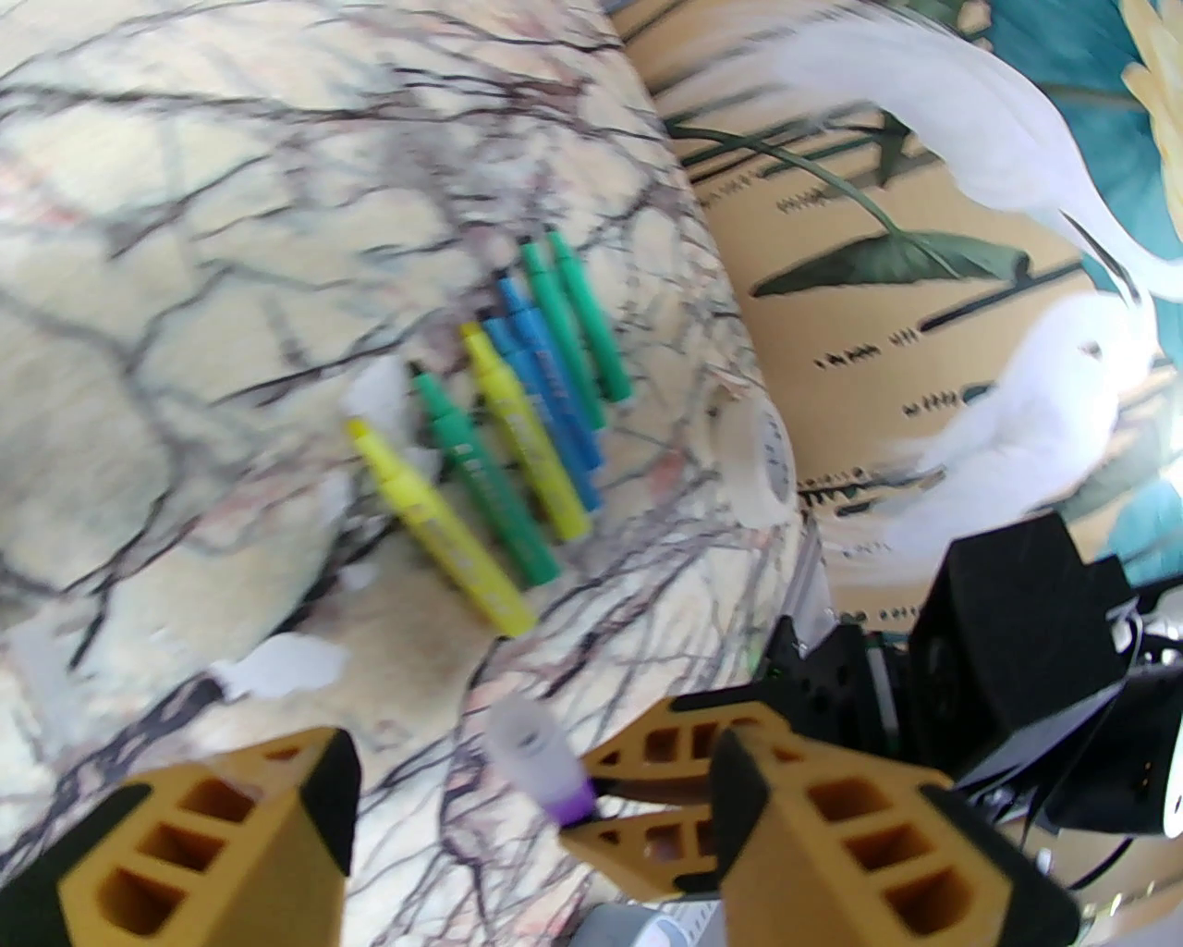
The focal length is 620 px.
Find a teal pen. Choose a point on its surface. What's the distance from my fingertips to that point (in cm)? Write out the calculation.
Where the fingertips would meet: at (505, 739), depth ≈ 9.2 cm
Teal pen: at (597, 333), depth ≈ 36.7 cm
Forward = object depth − fingertip depth = 36.7 − 9.2 = 27.5 cm
Right of the fingertips ≈ 4.1 cm
Down from the fingertips ≈ -11.8 cm
Straight-line distance = √(forward² + right² + down²) = √(27.5² + 4.1² + (-11.8)²) = 30.2 cm
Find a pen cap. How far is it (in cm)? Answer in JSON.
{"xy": [528, 747], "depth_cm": 10.8}
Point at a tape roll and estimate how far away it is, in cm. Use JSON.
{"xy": [758, 468], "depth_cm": 48.8}
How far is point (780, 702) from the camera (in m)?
0.152
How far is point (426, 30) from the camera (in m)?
0.315
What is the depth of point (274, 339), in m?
0.210
